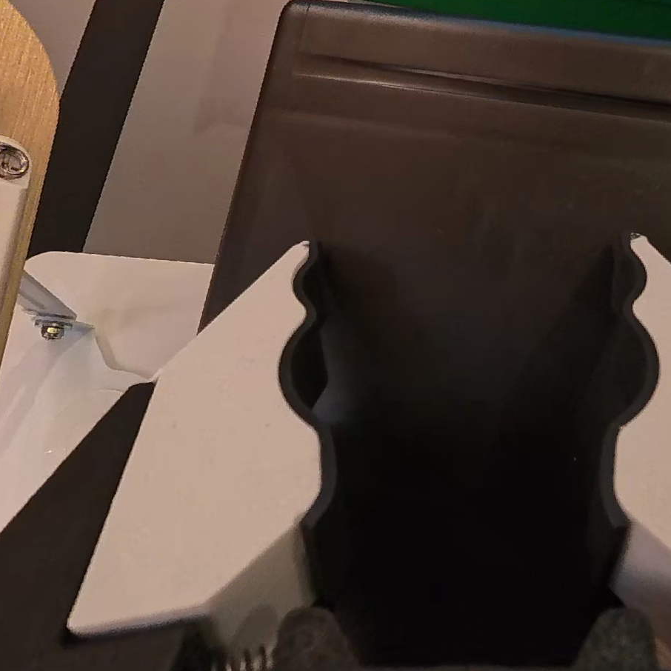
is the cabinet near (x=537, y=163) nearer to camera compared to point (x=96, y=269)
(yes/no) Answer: yes
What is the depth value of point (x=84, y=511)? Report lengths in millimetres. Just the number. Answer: 80
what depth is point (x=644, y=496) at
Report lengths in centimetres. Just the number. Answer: 6.7
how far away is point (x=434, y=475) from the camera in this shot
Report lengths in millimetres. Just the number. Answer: 141
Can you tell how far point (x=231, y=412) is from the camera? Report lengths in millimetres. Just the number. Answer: 91
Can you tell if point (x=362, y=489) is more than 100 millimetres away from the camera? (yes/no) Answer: yes
